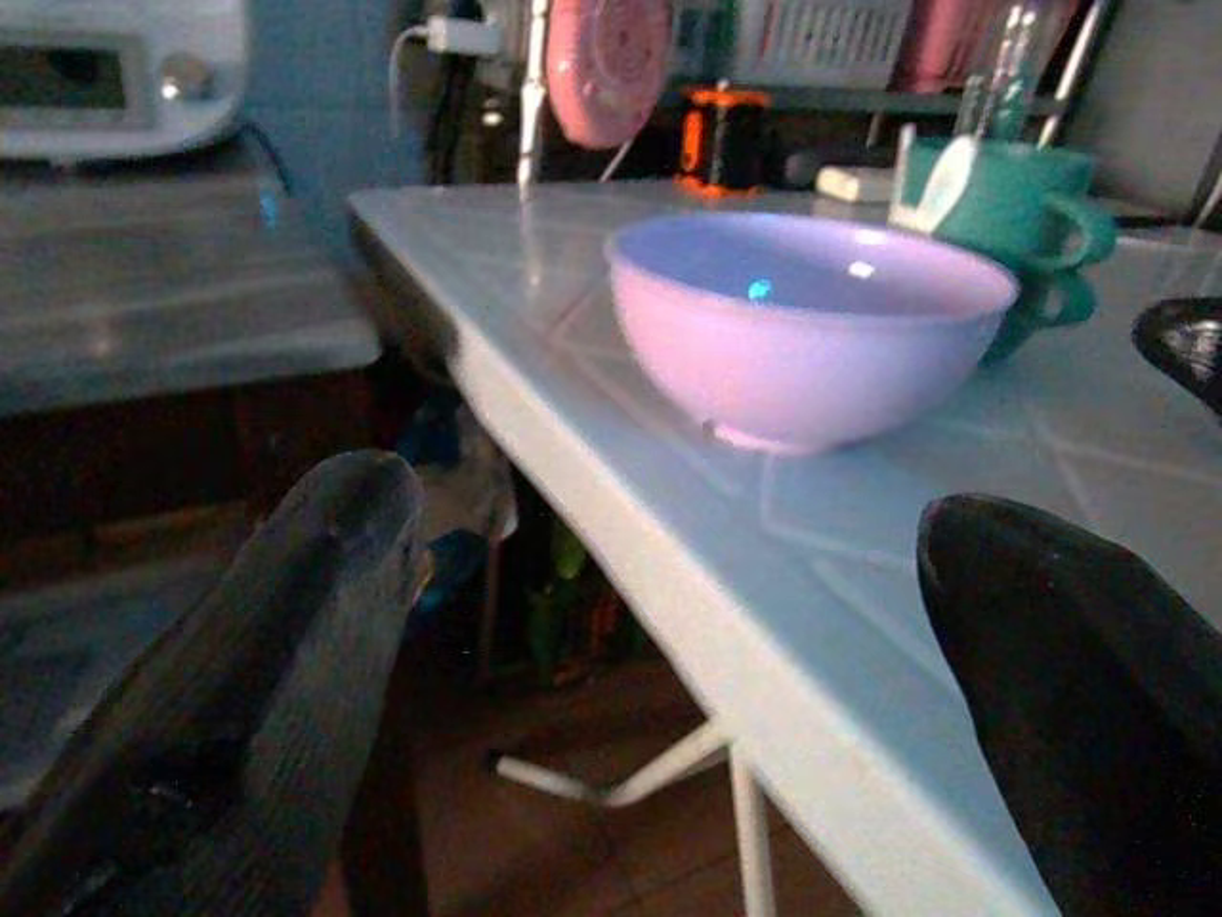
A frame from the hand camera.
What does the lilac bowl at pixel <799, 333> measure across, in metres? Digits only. 0.119
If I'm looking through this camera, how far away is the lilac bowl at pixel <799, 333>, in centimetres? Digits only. 22.0
